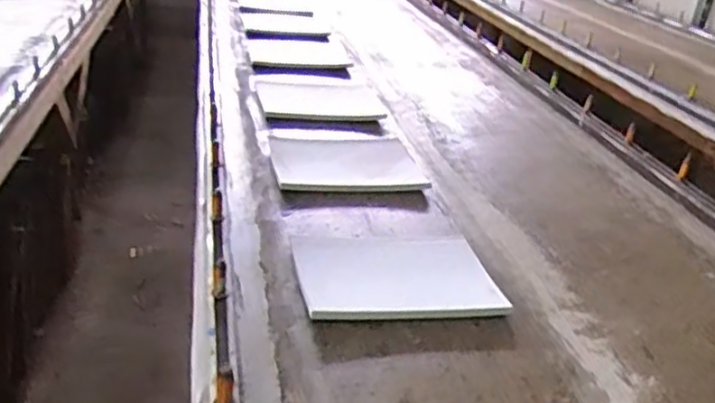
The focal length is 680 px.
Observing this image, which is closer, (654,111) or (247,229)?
(247,229)

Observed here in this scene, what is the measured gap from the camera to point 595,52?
7.605ft

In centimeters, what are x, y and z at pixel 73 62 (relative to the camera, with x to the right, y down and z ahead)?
(-82.0, -40.0, 195.5)

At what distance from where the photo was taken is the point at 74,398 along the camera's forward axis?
174.4 centimetres

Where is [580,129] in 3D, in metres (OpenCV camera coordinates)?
(0.550, -0.177, 1.671)

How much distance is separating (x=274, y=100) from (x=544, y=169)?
738mm

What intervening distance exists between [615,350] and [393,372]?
290 millimetres

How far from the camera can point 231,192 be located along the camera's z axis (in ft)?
3.782

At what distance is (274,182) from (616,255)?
1.874 feet

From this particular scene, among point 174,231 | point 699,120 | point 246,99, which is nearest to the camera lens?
point 246,99

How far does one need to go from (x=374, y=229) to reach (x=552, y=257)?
0.910ft

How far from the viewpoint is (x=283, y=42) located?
208.1cm

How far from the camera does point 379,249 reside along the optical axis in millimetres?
1009

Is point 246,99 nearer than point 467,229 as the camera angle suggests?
No

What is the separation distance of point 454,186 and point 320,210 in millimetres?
274

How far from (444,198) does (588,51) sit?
1.472 m

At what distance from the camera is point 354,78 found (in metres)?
1.806

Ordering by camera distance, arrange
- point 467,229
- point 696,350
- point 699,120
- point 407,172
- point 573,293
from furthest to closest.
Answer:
point 699,120, point 407,172, point 467,229, point 573,293, point 696,350

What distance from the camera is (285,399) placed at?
28.18 inches

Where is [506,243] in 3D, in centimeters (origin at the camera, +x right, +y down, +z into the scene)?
(23.1, 6.5, 105.1)

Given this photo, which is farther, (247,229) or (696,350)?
(247,229)

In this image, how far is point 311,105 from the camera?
1705 millimetres

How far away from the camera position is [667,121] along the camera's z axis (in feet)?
6.131
